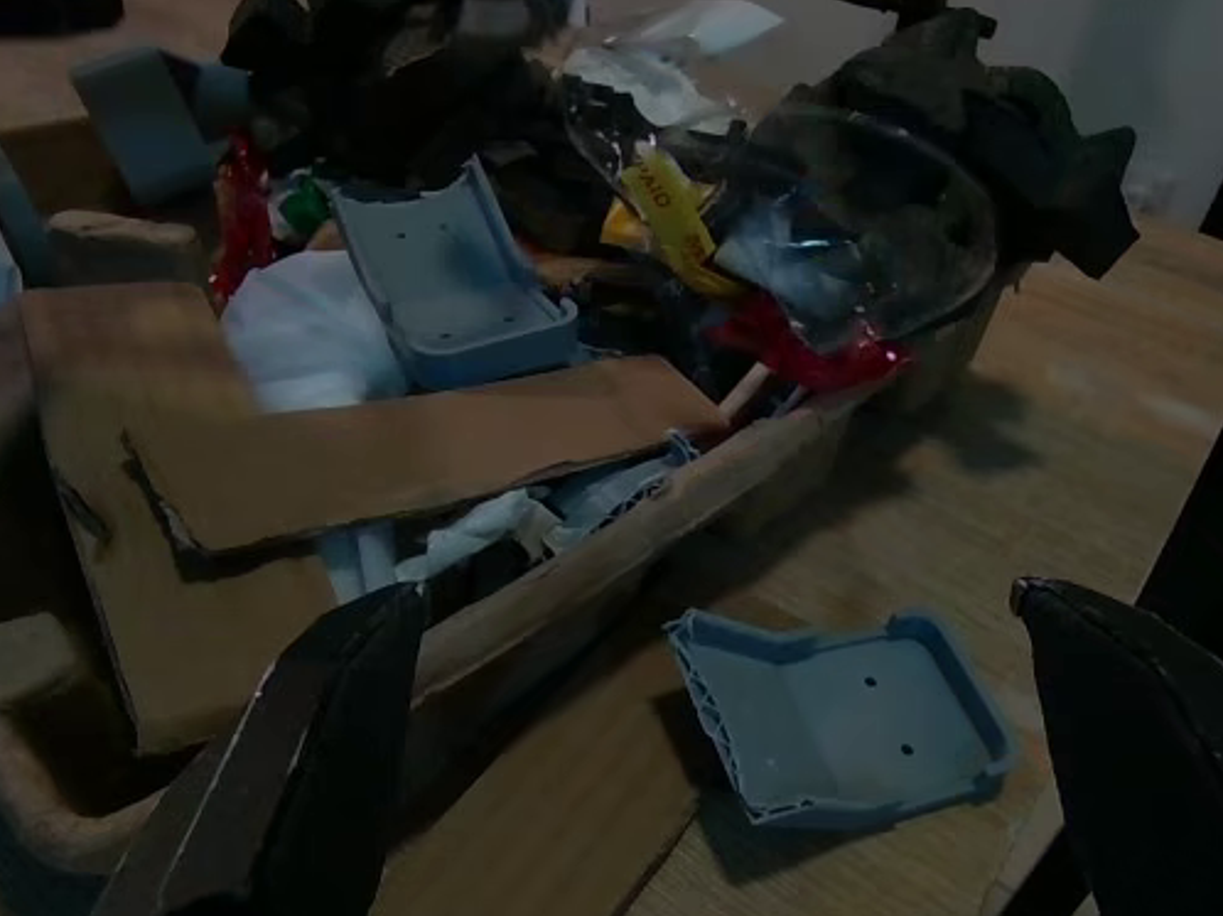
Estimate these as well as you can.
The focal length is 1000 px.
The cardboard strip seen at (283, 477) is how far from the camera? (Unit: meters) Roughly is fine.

Approximately 0.18 meters.

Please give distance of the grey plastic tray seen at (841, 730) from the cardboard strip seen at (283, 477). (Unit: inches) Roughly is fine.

~5 inches

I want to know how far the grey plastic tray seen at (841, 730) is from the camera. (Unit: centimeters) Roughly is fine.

I'd estimate 23 centimeters.

